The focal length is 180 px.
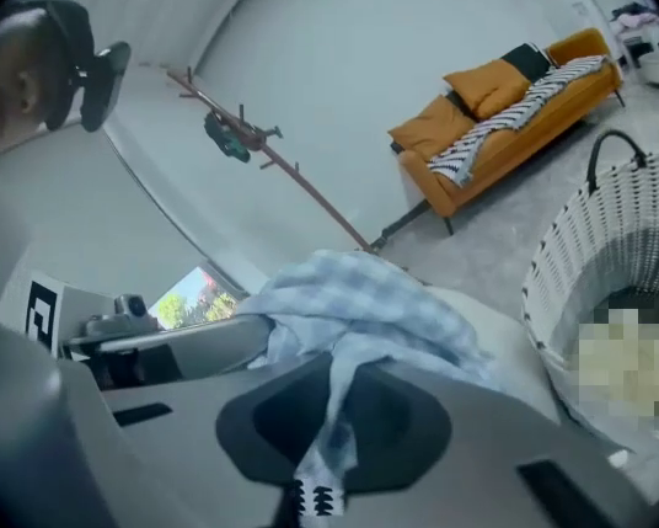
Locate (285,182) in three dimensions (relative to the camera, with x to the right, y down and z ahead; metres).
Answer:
(-0.385, -0.711, 1.543)

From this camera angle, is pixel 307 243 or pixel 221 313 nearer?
pixel 221 313

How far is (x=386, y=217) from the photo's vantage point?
1616mm

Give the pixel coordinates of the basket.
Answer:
(642, 266)

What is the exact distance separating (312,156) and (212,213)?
1008 millimetres

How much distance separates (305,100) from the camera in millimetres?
1218

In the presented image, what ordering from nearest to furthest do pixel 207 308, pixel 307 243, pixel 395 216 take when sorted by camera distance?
pixel 207 308 → pixel 307 243 → pixel 395 216

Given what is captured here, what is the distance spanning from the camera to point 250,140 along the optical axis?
0.64m

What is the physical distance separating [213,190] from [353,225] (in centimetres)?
120.1

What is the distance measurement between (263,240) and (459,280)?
40.72 inches

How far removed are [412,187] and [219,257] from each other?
1.51 meters

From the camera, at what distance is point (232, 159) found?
1.20m

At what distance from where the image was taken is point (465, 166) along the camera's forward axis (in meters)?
0.70

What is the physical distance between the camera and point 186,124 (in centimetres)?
100.0

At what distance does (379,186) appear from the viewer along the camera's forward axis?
4.864ft

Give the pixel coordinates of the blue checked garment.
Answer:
[358, 304]

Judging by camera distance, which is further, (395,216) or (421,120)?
(395,216)

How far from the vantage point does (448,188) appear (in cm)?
80.1

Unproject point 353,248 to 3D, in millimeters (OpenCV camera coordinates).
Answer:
(230, -153, 1772)
